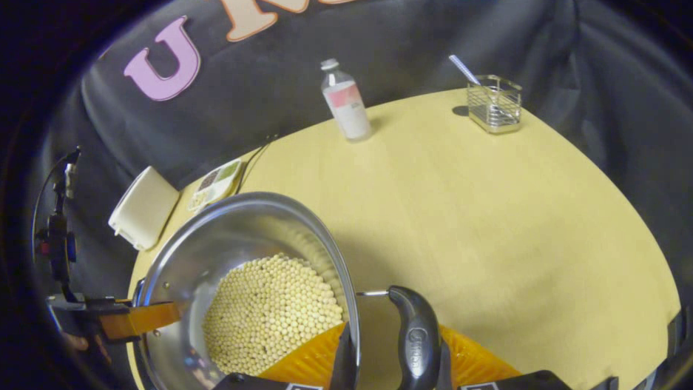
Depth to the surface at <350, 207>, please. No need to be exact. 0.34 meters
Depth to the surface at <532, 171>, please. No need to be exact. 0.26 meters
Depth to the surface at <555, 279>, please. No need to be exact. 0.15 meters
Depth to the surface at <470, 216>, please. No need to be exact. 0.25 meters
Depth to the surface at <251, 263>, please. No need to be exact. 0.24 meters
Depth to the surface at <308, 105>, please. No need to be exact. 0.60 meters
